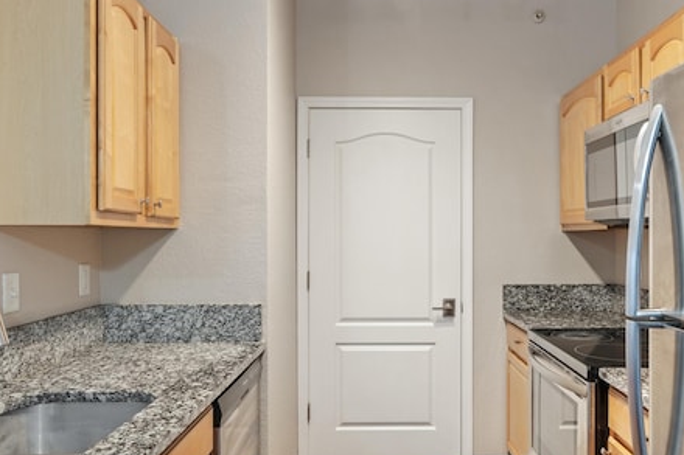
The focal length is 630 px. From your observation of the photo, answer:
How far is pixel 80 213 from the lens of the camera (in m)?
1.80

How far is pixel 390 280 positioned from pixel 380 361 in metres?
0.46

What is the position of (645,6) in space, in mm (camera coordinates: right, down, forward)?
(1517, -1100, 3080)

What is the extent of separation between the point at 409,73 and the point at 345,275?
1.18 m

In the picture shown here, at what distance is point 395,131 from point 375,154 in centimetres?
17

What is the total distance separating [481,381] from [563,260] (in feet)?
2.68

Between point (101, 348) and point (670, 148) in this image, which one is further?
point (101, 348)

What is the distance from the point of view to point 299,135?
350 cm

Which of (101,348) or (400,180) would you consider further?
(400,180)

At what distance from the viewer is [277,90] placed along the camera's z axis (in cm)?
279

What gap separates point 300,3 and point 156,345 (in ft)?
6.82

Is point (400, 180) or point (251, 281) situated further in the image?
point (400, 180)

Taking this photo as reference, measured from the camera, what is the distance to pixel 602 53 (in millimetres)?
3437

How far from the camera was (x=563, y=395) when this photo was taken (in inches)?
85.8

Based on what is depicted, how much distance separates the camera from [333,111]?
3.51 metres

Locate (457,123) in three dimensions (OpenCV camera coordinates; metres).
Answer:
(0.65, -0.58, 3.48)

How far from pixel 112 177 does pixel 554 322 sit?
6.67ft

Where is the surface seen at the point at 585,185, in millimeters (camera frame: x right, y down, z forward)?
(1145, -197, 2885)

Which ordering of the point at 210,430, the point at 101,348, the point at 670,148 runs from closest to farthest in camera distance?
the point at 670,148, the point at 210,430, the point at 101,348

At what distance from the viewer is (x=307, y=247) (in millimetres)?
3485

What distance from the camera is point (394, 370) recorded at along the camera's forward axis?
348 centimetres

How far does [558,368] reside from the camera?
2247mm

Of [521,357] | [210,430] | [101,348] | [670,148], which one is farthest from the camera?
[521,357]
